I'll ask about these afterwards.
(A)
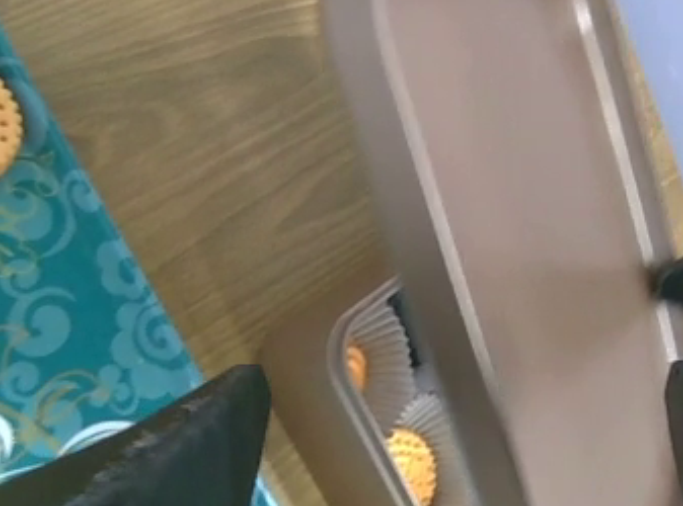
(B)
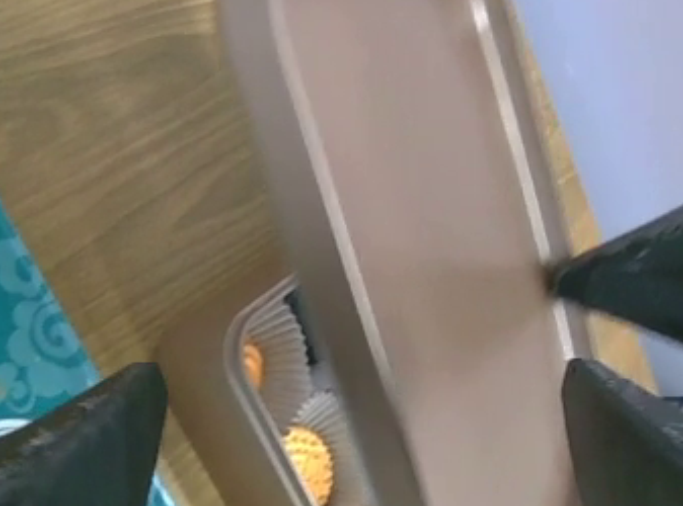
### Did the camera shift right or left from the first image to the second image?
right

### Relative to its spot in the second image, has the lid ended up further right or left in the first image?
right

